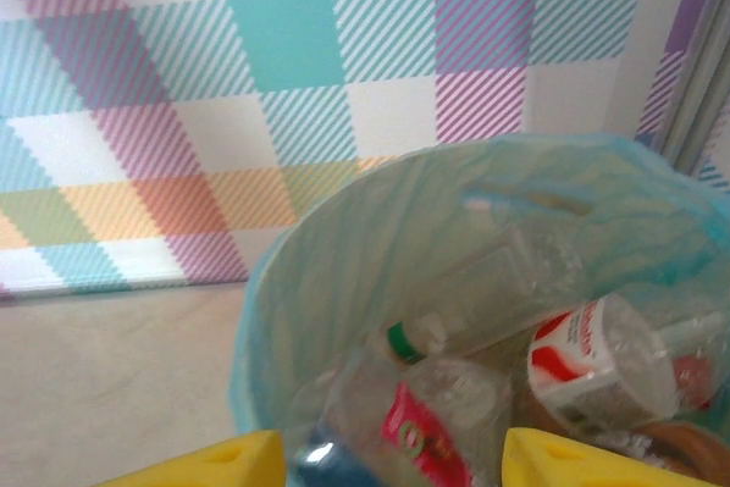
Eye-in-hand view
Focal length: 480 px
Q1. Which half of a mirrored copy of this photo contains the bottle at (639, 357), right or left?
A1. left

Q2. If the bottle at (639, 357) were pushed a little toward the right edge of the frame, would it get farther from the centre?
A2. yes

